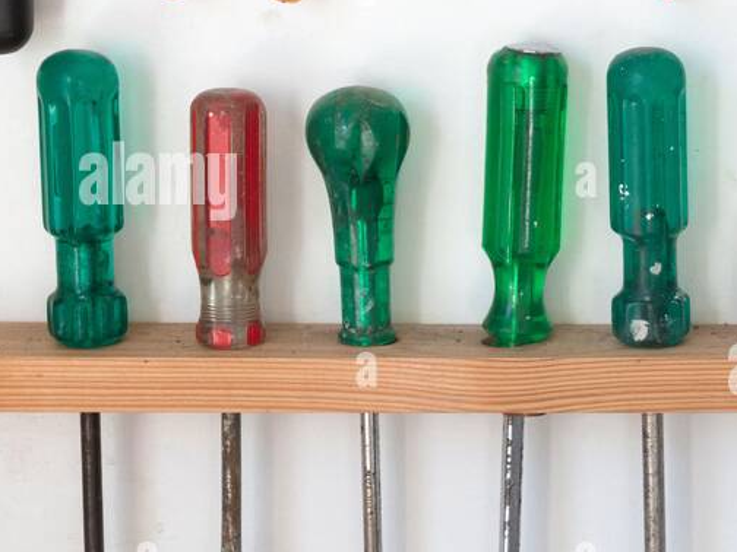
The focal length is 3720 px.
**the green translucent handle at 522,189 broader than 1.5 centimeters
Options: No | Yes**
Yes

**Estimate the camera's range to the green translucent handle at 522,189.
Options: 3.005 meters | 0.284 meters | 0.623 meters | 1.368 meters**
1.368 meters

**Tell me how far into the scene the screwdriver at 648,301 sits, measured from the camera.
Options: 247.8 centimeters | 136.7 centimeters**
136.7 centimeters

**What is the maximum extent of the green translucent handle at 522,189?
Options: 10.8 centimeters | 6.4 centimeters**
10.8 centimeters

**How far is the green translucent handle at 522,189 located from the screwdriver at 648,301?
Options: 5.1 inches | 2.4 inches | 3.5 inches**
2.4 inches

